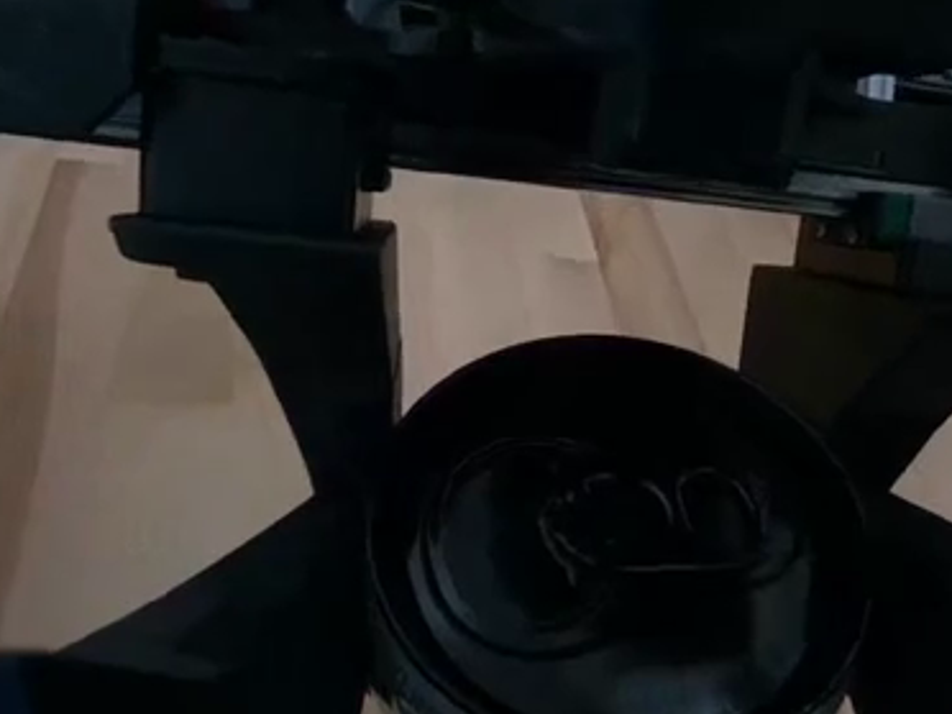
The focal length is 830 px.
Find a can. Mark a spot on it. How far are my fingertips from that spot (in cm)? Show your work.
Where the fingertips would meet: pixel (617, 519), depth: about 11.0 cm
Can: pixel (618, 556), depth: about 8.6 cm
Ahead = object depth - fingertip depth = 8.6 - 11.0 = -2.4 cm
Right of the fingertips: about -0.2 cm
Down from the fingertips: about 0.0 cm
Straight-line distance = sqrt(ahead^2 + right^2 + down^2) = sqrt((-2.4)^2 + (-0.2)^2 + 0.0^2) = 2.4 cm
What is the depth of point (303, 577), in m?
0.072
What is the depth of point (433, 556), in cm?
8.5
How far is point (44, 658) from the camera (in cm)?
3.8
